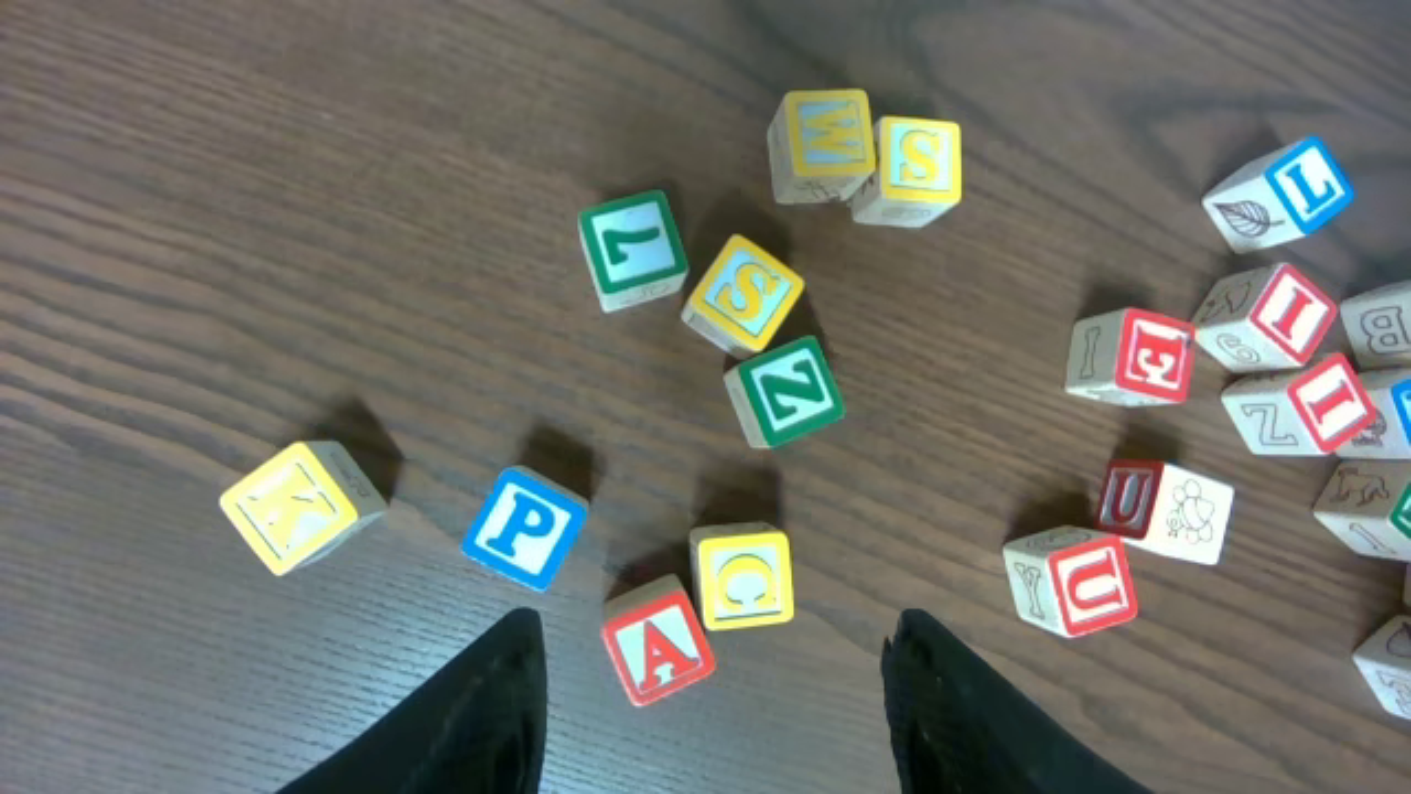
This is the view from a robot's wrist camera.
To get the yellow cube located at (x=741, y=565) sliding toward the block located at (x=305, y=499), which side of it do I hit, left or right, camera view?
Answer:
Right.
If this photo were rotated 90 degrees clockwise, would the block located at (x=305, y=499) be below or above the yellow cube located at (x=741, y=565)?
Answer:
Above.
